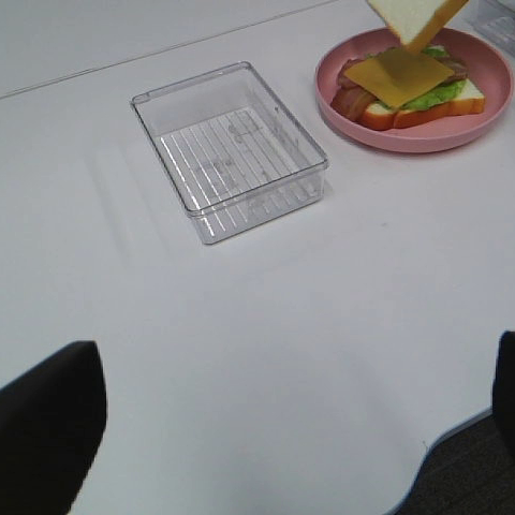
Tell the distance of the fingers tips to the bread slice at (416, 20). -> roughly 17.0 inches
